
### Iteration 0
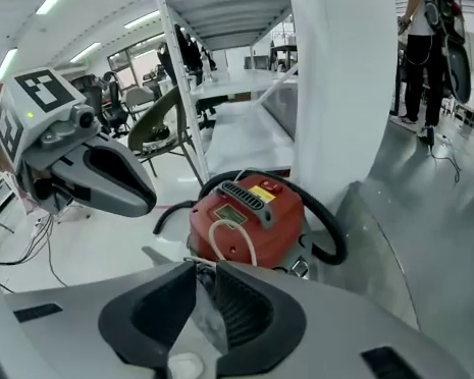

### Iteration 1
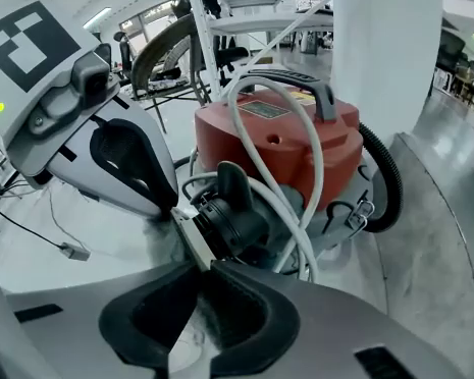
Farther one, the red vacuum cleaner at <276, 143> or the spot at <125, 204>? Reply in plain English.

Of the red vacuum cleaner at <276, 143> and the spot at <125, 204>, the camera is farther from the red vacuum cleaner at <276, 143>.

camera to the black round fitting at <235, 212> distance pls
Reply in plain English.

From the viewpoint of this photo, the black round fitting at <235, 212> is 0.138 m away.

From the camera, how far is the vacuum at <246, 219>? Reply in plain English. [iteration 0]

Relative to the camera, the vacuum at <246, 219> sits at a depth of 0.326 m.

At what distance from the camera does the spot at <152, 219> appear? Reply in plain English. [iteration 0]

The distance from the camera to the spot at <152, 219> is 0.870 m.

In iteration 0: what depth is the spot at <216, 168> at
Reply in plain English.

The estimated depth of the spot at <216, 168> from the camera is 0.890 m.

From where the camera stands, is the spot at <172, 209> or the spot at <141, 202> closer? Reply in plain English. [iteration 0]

Depth-wise, of the spot at <172, 209> and the spot at <141, 202>, the nearer is the spot at <141, 202>.

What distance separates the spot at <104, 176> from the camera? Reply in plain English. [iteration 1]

The image puts the spot at <104, 176> at a depth of 0.093 m.

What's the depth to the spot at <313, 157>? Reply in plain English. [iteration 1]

From the look of it, the spot at <313, 157> is 0.125 m from the camera.

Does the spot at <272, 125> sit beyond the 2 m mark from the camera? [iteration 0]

No.

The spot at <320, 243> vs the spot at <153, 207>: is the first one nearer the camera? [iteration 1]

No.

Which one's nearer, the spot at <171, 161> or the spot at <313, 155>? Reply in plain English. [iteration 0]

Comparing the spot at <171, 161> with the spot at <313, 155>, the nearer to the camera is the spot at <313, 155>.

